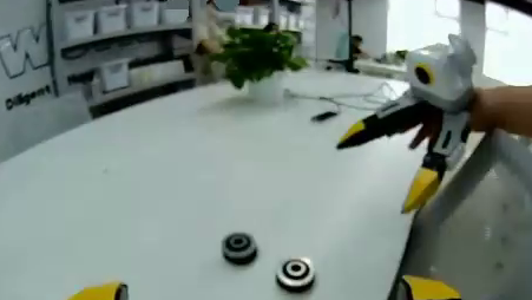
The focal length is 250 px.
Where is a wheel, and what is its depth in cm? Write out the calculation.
Position in the image: (240, 248)
Edge pixels: (222, 249), (257, 249)
Size in the image = 257 - 222 = 35 px
True size ≈ 4.3 cm
Depth = focal length * true size / size in the image = 250 * 4.3 / 35 = 30.7 cm
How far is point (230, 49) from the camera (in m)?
0.852
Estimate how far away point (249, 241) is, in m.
0.301
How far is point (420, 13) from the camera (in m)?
3.429
